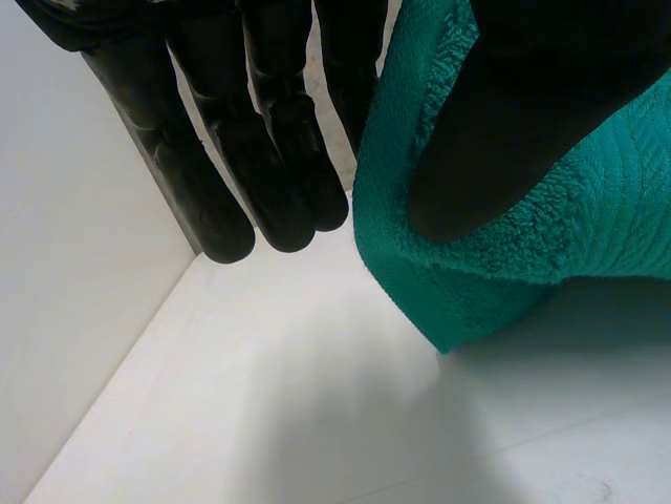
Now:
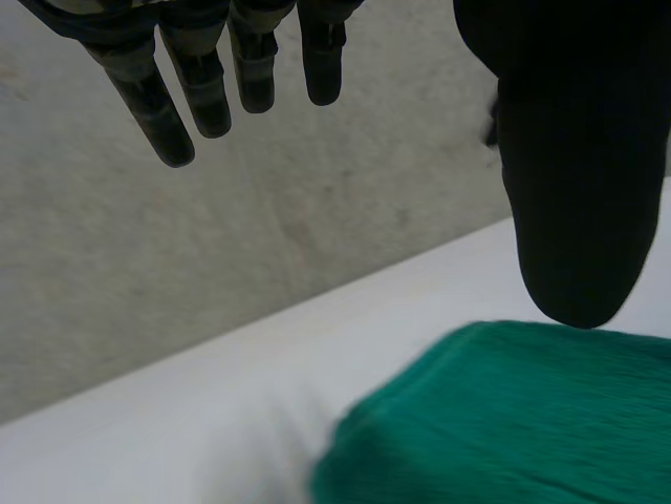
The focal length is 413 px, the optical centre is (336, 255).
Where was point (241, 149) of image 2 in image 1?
out of view
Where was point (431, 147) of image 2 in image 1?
out of view
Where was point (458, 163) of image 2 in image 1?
out of view
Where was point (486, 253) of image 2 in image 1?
out of view
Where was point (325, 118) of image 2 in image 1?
out of view
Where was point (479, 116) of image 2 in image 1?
out of view
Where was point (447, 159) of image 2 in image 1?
out of view
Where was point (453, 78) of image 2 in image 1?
out of view
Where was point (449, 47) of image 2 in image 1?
out of view
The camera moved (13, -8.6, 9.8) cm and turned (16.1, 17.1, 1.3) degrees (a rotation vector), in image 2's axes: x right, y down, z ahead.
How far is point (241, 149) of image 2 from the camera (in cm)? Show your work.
In image 1: out of view, so can't triangulate
Estimated depth ≈ 58.8 cm
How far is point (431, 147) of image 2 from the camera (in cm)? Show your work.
In image 1: out of view, so can't triangulate
Estimated depth ≈ 69.6 cm
